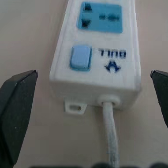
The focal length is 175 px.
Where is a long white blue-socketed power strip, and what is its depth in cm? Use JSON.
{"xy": [102, 27], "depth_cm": 11.7}
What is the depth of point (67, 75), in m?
0.102
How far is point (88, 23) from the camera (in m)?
0.121
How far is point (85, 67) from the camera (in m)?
0.102
